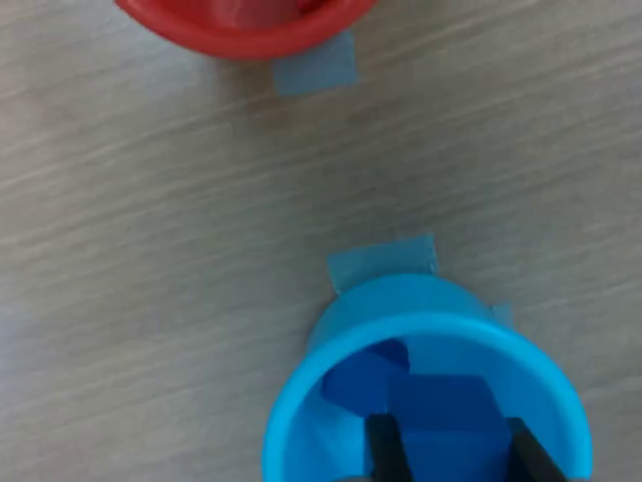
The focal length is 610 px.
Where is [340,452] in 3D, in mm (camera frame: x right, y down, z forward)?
(8, 86, 254)

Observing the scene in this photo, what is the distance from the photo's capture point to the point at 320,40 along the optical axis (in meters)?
0.163

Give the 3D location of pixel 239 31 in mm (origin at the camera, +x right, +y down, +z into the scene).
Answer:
(-21, -56, 163)

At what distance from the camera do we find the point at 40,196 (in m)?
0.250

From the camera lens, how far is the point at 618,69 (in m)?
0.229

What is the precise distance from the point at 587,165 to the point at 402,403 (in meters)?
0.137

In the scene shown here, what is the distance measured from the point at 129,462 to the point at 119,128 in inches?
5.82

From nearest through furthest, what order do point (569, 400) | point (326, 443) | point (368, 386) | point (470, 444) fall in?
point (470, 444) < point (569, 400) < point (368, 386) < point (326, 443)

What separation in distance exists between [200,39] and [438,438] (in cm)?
11.6

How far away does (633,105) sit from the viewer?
23.2 cm

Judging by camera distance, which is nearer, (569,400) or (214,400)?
(569,400)

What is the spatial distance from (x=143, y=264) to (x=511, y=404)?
15.5 centimetres

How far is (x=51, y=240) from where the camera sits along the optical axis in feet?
0.835

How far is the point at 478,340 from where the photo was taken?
6.91 inches

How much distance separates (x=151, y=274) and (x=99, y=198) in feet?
0.122

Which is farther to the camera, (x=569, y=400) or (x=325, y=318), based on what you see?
(x=325, y=318)

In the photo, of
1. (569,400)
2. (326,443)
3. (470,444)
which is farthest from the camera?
(326,443)

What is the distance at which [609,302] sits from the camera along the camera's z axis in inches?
9.85

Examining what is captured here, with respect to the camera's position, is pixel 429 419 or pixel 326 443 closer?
pixel 429 419

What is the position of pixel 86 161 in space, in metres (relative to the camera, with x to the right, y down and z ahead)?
(-0.093, -0.033, 0.246)

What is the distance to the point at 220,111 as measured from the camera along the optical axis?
0.784 ft

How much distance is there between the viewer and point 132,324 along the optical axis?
0.262 meters

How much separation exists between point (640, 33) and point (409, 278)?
12.3 cm
